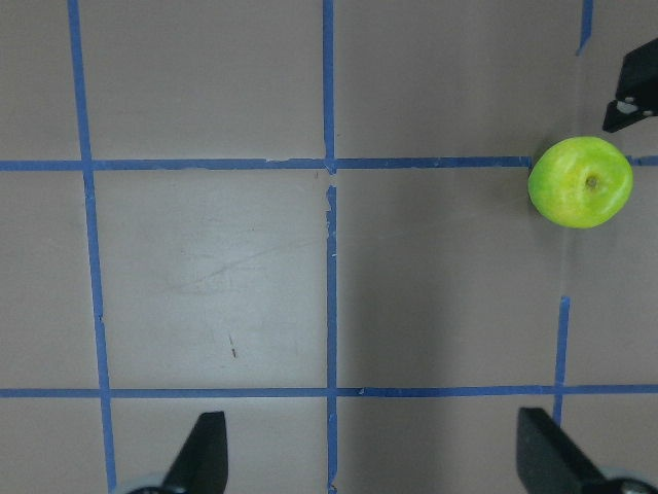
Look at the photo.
How far into the scene is the surface at (13, 219), counting from the camera in cm?
47.3 centimetres

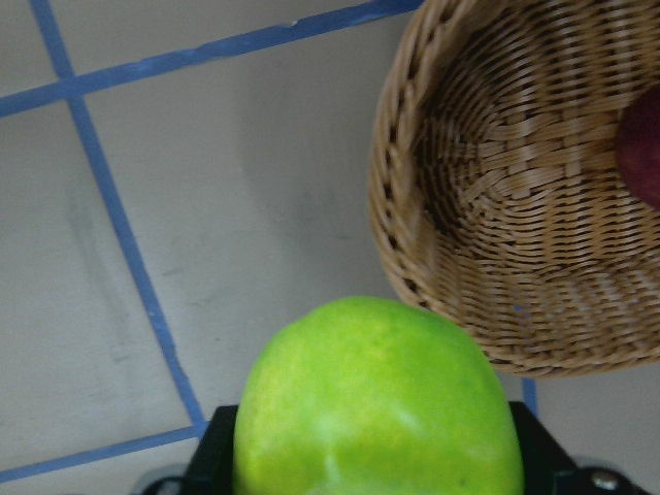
How far into the scene is the surface at (229, 44), counting from the camera in cm?
26.3 centimetres

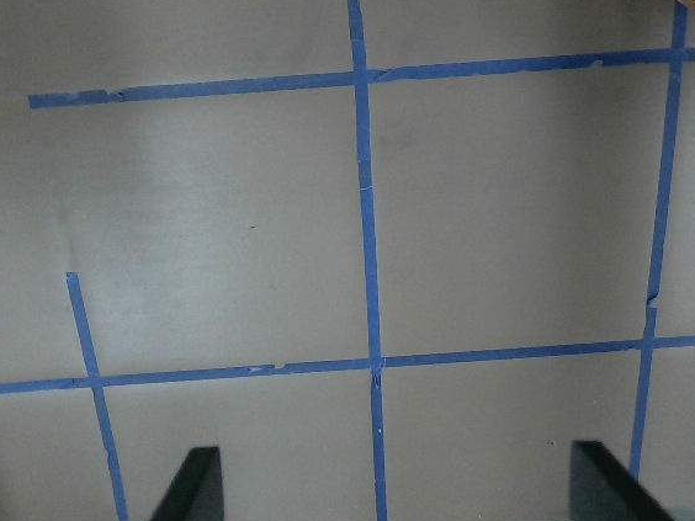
How far into the scene is the surface at (190, 113), counting from the camera in cm?
43.0 centimetres

